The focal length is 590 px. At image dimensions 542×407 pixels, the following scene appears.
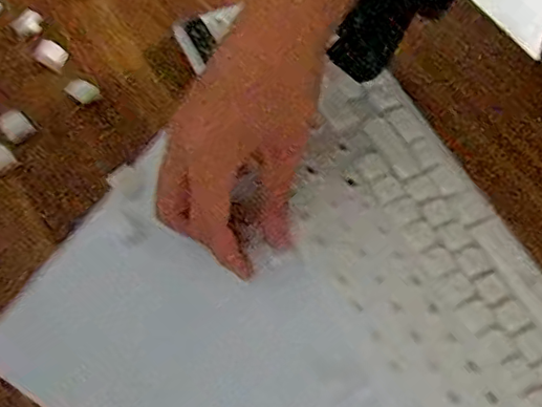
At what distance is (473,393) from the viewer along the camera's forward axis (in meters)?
0.32

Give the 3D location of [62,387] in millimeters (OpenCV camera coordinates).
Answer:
(-117, 103, 329)

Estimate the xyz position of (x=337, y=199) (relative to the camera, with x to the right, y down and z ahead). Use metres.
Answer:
(0.042, -0.002, 0.371)

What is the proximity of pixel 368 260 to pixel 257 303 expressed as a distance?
7.2 centimetres

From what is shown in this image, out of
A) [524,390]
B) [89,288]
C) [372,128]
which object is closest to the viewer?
[524,390]

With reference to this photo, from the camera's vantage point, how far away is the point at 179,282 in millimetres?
356

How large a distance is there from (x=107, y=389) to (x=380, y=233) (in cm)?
18.3

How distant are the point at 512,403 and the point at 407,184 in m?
0.14

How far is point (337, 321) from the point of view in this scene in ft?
1.11

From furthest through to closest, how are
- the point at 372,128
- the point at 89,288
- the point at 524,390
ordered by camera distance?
1. the point at 372,128
2. the point at 89,288
3. the point at 524,390

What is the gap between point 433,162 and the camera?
1.270 feet

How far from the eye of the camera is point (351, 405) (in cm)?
31.9

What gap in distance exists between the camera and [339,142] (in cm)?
39.0

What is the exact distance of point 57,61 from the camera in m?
0.44

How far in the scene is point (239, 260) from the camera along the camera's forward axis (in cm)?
35.5

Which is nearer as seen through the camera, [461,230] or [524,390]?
[524,390]

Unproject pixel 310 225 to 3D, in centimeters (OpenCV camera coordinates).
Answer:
(2.5, 1.3, 36.3)

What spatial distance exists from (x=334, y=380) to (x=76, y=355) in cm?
14.9

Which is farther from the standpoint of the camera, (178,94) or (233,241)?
(178,94)

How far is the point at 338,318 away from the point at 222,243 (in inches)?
3.21

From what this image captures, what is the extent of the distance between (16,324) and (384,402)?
0.22m

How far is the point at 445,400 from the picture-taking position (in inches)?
12.39
